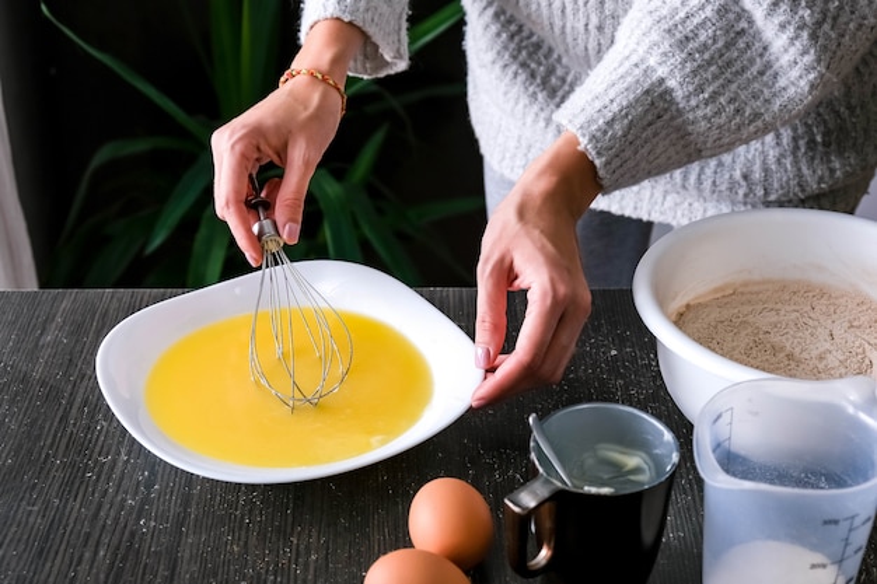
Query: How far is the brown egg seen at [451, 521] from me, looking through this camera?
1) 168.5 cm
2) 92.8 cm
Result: 2) 92.8 cm
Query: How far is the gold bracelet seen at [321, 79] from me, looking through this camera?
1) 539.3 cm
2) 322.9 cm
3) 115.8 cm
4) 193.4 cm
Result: 3) 115.8 cm
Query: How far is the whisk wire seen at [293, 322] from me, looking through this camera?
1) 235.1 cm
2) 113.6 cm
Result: 2) 113.6 cm
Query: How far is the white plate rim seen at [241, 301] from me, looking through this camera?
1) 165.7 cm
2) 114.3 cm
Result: 2) 114.3 cm
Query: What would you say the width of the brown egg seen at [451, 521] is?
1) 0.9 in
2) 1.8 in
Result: 2) 1.8 in
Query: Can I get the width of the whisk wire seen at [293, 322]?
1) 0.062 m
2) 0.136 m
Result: 1) 0.062 m
